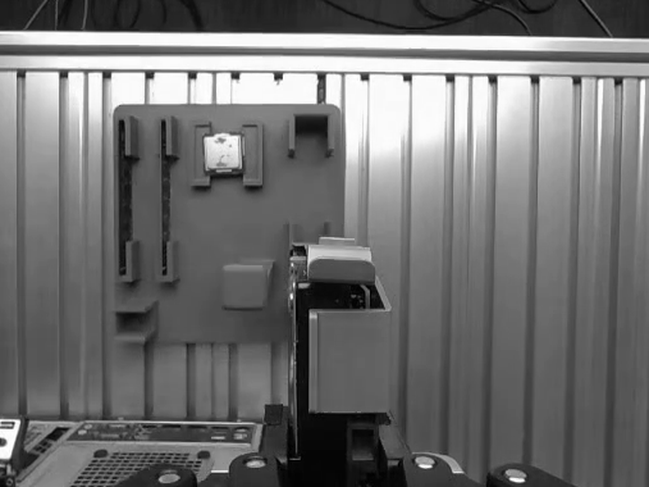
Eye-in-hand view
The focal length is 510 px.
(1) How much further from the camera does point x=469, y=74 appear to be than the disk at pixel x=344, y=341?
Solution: 0.352 m
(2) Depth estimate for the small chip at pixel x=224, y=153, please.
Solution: 0.444 m
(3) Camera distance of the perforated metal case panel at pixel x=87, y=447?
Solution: 0.407 m
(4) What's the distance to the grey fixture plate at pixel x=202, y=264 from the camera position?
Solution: 0.460 m
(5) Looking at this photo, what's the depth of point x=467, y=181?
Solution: 0.479 m
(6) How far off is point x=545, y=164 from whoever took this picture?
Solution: 0.479 m
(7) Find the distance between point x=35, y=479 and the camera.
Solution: 0.356 m
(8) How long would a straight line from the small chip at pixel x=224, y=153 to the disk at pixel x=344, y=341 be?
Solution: 0.352 m
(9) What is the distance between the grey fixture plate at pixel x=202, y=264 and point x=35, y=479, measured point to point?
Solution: 0.207 m
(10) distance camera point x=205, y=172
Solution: 0.446 m
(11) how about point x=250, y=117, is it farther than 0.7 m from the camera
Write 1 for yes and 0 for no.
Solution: 0
